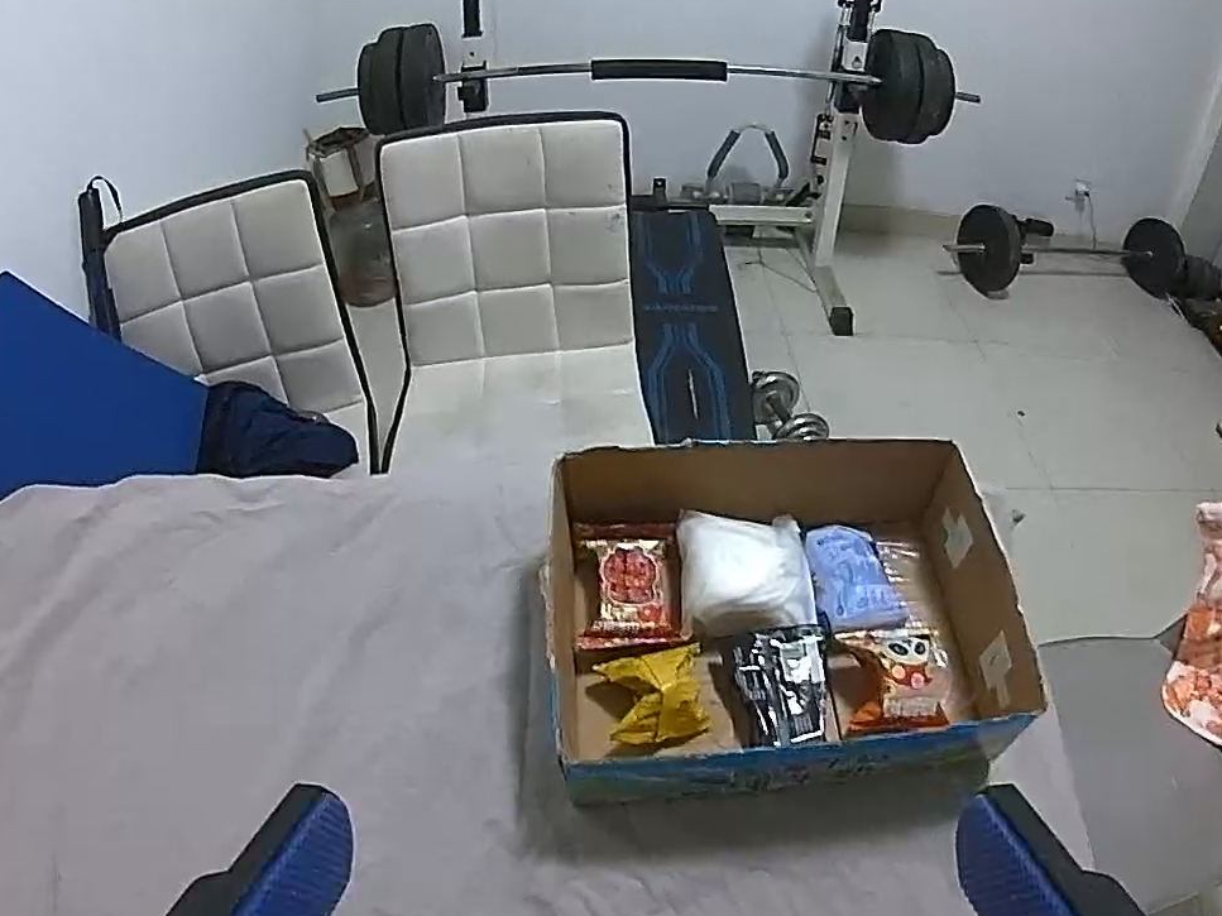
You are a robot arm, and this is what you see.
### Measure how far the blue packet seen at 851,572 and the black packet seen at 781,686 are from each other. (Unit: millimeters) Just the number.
116

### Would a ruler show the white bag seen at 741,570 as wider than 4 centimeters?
yep

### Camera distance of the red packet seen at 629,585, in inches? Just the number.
24.3

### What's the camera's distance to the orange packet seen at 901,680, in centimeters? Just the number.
55.3

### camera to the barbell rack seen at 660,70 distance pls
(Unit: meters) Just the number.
1.645

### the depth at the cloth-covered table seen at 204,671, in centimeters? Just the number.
59.5

